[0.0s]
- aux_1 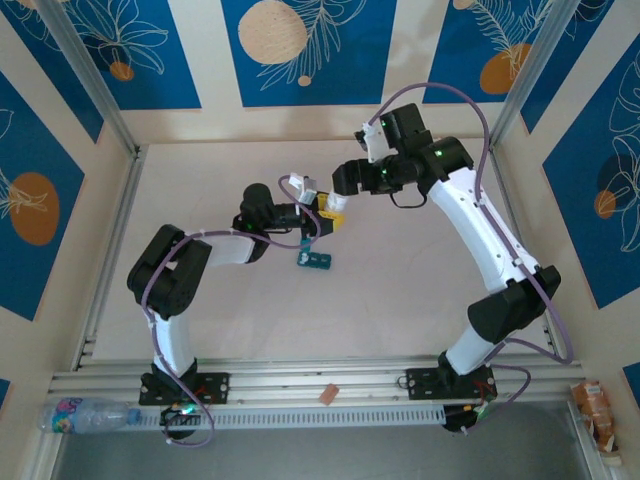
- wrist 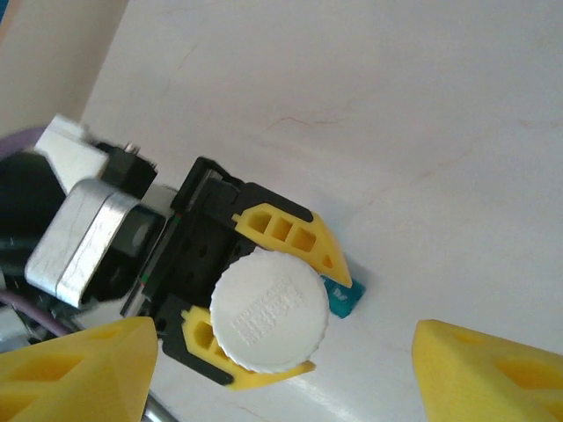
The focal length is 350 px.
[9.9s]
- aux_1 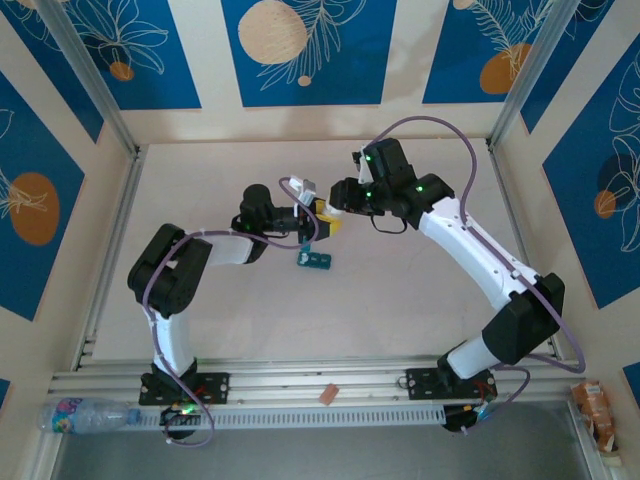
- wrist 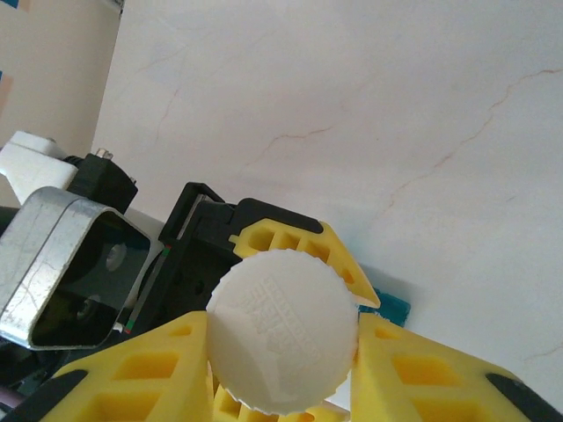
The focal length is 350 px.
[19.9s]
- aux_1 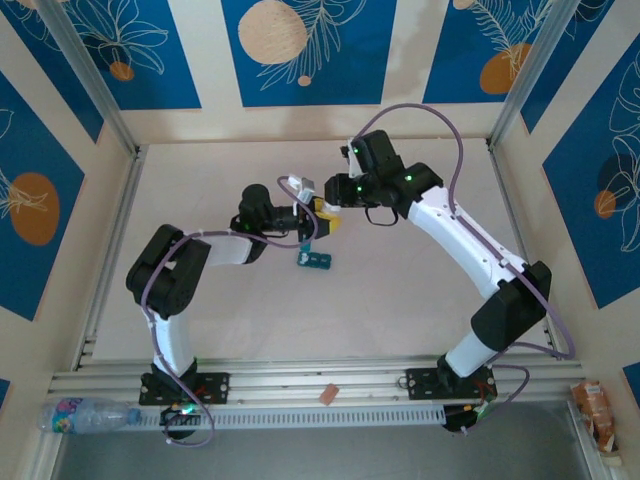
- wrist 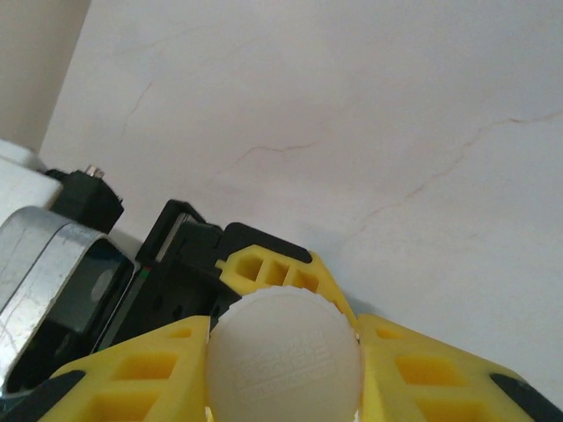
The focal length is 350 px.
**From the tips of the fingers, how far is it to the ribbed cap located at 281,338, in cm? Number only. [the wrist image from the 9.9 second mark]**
1.0

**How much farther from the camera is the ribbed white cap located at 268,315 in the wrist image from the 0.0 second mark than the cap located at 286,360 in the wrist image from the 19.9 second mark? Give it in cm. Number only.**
3.8

